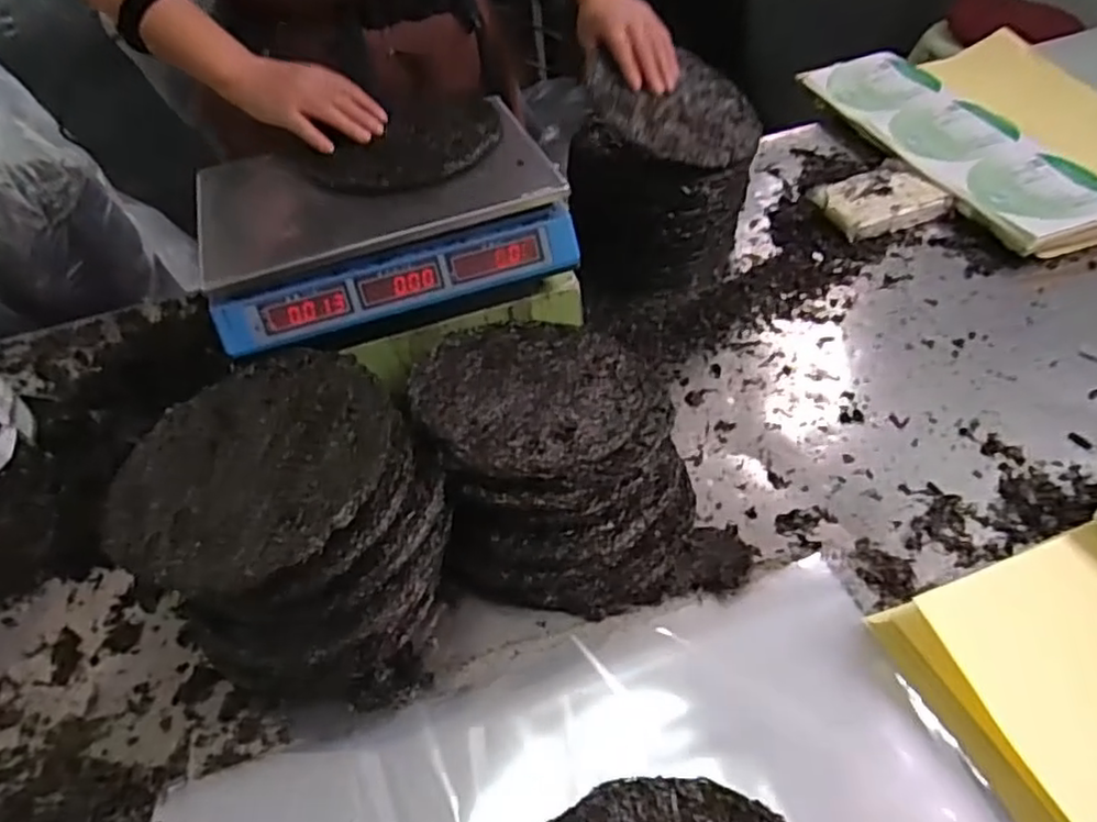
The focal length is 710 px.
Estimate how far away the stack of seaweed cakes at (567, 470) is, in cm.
60.4
